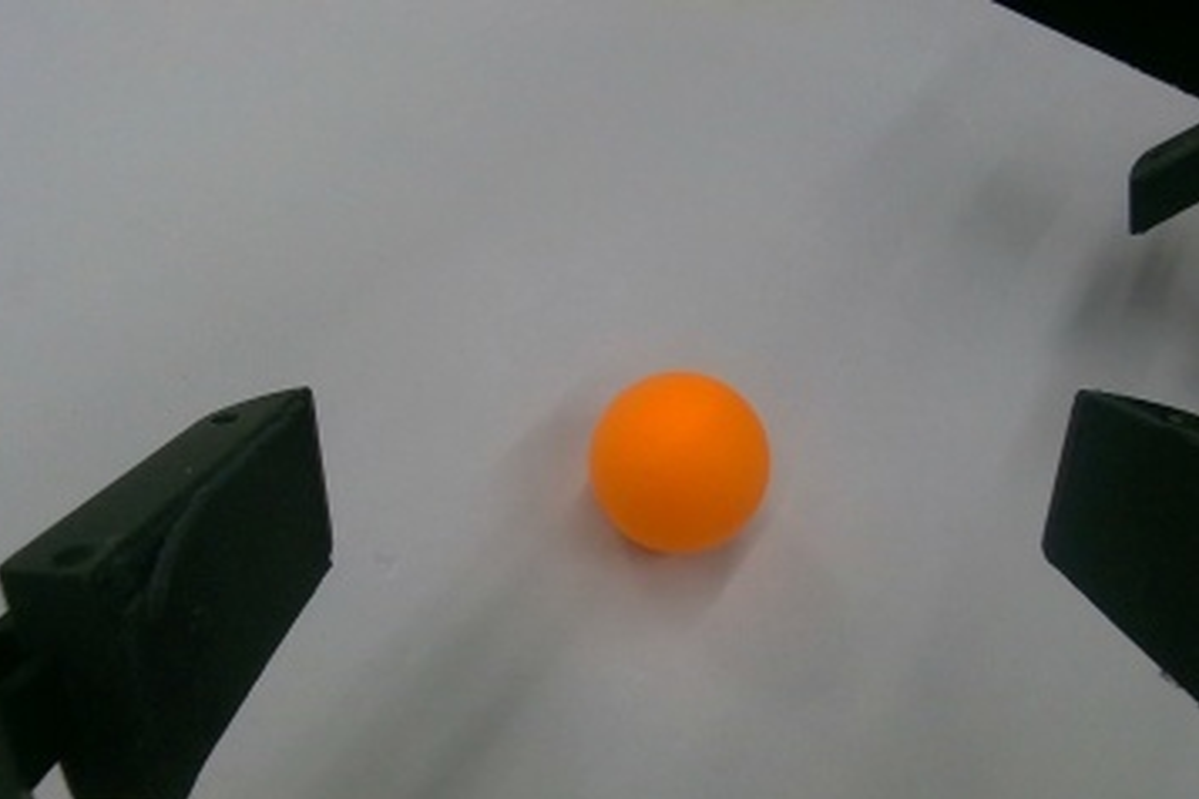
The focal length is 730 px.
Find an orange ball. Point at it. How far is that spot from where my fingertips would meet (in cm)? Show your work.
Where the fingertips would meet: at (674, 444), depth ≈ 11.2 cm
Orange ball: at (680, 458), depth ≈ 14.8 cm
Forward = object depth − fingertip depth = 14.8 − 11.2 = 3.6 cm
Right of the fingertips ≈ 0.5 cm
Down from the fingertips ≈ 0.5 cm
Straight-line distance = √(forward² + right² + down²) = √(3.6² + 0.5² + 0.5²) = 3.7 cm
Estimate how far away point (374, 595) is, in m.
0.154
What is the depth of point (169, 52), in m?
0.239
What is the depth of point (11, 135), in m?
0.207
